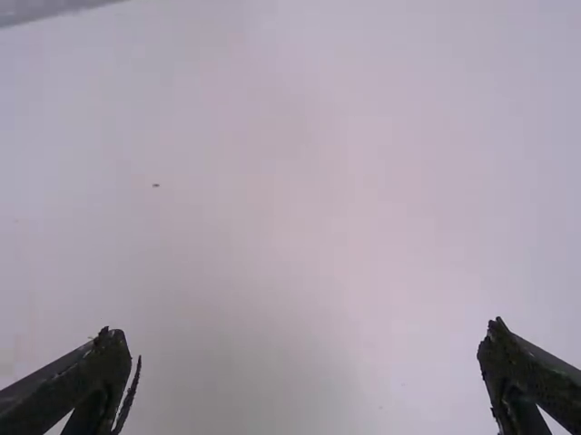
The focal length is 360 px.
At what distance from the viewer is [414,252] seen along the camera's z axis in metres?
0.240

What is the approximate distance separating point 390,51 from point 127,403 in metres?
0.317

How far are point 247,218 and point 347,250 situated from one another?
0.235ft

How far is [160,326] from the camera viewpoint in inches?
8.80

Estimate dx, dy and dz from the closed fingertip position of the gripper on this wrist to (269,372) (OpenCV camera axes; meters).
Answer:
(-0.018, 0.059, 0.122)

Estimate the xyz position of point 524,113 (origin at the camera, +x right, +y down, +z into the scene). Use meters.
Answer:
(0.176, -0.084, 0.274)

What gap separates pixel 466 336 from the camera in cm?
22.4

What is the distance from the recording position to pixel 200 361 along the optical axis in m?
0.218

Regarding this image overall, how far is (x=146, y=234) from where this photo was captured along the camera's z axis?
241 mm

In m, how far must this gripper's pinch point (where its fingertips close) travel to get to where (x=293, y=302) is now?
0.136

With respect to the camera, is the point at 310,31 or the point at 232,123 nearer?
the point at 232,123

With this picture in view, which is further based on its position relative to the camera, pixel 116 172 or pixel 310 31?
pixel 310 31

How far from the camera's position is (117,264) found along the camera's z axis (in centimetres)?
23.5

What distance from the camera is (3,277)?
231mm

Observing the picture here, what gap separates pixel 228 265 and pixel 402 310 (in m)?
0.117

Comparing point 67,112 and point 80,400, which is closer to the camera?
point 80,400

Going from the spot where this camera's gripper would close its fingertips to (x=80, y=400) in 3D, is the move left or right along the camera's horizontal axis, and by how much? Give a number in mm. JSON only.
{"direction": "left", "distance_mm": 46}

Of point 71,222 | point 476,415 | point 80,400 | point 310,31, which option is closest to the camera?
point 80,400

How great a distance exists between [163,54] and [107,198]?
0.128 metres

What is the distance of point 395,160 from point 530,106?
12.1 centimetres

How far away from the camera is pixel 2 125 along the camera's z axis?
0.870 ft

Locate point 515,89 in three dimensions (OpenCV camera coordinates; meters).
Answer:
(0.173, -0.106, 0.281)

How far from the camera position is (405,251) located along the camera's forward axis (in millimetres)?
240

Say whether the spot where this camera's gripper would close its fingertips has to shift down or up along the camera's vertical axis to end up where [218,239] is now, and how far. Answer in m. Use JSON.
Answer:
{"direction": "up", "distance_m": 0.022}

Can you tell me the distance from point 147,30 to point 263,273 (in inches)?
8.98

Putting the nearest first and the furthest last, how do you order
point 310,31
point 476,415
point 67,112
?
point 476,415 → point 67,112 → point 310,31

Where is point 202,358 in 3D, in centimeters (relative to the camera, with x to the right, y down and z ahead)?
(-5.9, 8.5, 21.8)
